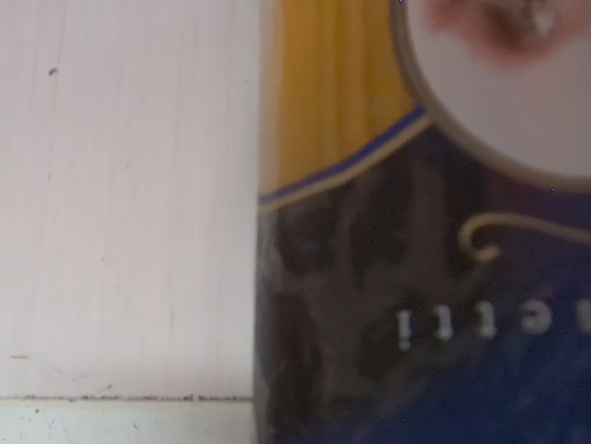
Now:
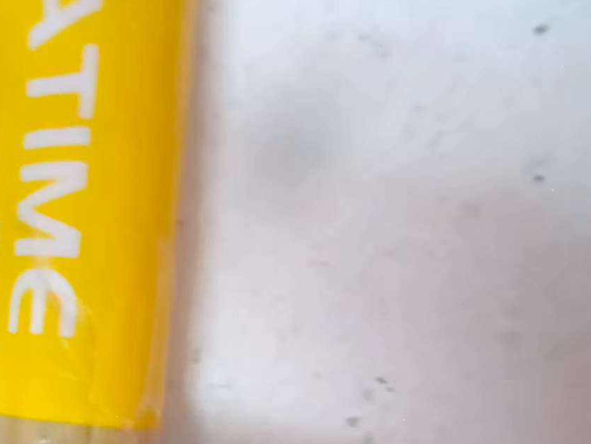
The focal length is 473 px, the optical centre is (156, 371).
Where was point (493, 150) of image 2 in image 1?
out of view
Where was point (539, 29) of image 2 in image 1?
out of view
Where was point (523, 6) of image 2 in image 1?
out of view
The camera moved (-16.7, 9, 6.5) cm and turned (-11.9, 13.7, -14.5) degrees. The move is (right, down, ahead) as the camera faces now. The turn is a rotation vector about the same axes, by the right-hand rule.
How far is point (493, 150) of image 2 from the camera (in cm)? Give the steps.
In image 1: out of view, so can't triangulate
Depth ≈ 10.4 cm
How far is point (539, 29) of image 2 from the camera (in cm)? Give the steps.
In image 1: out of view, so can't triangulate
Depth ≈ 10.3 cm
